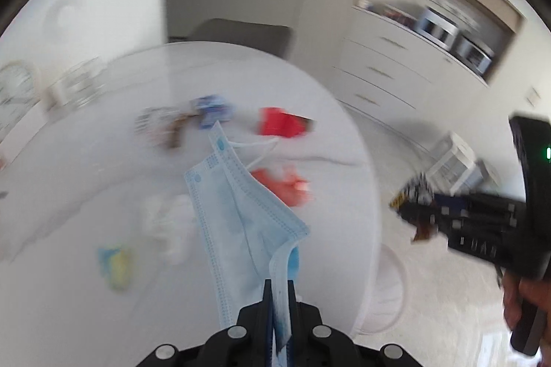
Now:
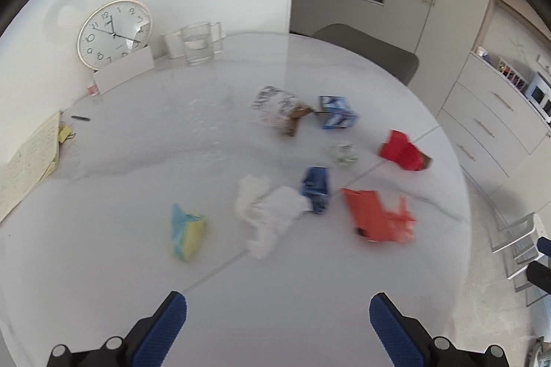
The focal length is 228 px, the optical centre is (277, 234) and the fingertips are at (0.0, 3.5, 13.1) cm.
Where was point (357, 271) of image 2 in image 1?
[264, 245]
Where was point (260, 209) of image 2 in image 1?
[166, 222]
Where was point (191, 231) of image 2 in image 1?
[118, 262]
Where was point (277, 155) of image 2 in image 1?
[170, 168]
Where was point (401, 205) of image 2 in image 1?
[287, 173]
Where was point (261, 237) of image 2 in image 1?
[172, 246]
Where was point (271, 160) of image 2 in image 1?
[165, 174]
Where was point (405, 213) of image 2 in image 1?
[293, 177]
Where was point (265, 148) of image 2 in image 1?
[158, 166]
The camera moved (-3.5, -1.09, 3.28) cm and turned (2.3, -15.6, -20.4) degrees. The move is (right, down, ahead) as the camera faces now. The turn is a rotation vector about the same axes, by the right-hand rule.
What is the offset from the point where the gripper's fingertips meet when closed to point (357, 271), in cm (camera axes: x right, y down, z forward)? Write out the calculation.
Match in image 1: (264, 245)
Lens distortion: too large to triangulate
Depth by eye ≈ 24.6 cm
Right of the camera ≈ 9.2 cm
Down from the camera ≈ 4.2 cm
From the fingertips = (right, down, depth) - fingertips = (9.2, 4.2, 24.6) - (0.0, 3.5, 13.1) = (9.2, 0.7, 11.5) cm
Between the fingers? no
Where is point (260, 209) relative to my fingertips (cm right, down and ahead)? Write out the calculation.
Match in image 1: (166, 222)
Lens distortion: too large to triangulate
Depth by eye ≈ 24.1 cm
Right of the camera = (x - centre x) · depth / focal length = (260 - 277) · 24.1 / 228 = -1.8 cm
Down from the camera = (y - centre y) · depth / focal length = (209 - 234) · 24.1 / 228 = -2.6 cm
From the fingertips = (right, down, depth) - fingertips = (-1.8, -2.6, 24.1) - (0.0, 3.5, 13.1) = (-1.8, -6.1, 11.0) cm
Between the fingers? no
